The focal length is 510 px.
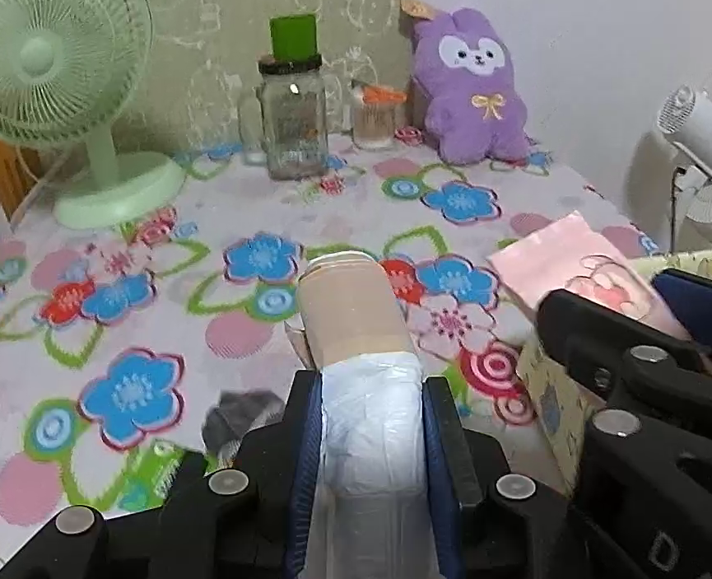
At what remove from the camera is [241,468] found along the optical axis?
84 millimetres

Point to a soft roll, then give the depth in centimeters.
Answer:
[361,390], 11.4 centimeters

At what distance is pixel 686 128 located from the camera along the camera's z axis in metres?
0.635

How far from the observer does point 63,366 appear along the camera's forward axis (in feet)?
1.168

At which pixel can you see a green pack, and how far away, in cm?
[155, 473], 28.8 cm

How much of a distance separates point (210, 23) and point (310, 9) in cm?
13.5

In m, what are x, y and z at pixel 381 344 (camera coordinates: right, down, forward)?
(0.006, 0.013, 0.121)

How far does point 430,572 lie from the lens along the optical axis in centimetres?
9.6

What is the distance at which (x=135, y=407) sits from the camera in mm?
329

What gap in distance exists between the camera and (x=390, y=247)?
47.3cm

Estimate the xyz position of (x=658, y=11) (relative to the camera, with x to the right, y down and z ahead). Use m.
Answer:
(0.523, -0.472, 0.662)

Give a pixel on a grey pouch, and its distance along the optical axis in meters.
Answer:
[242,415], 0.284 meters

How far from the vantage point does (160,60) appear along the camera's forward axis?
0.595m

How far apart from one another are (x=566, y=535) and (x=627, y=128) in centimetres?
93.1

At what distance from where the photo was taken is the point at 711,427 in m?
0.066

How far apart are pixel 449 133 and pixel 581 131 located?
34.3cm

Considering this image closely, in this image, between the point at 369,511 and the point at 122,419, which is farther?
the point at 122,419

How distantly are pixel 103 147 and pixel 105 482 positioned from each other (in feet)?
1.343

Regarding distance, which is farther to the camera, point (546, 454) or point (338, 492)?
point (546, 454)

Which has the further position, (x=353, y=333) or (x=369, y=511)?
(x=353, y=333)
